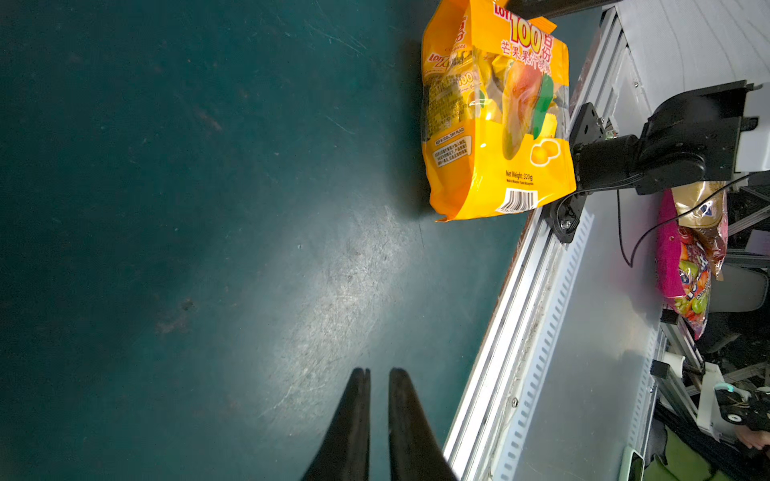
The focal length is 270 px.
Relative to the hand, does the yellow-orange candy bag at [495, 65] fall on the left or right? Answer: right
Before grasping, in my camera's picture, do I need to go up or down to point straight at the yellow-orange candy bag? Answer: up
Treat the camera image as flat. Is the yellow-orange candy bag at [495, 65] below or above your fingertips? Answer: above
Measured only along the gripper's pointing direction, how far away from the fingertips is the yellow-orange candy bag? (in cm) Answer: 18.0
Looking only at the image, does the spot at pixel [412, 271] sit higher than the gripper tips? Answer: yes
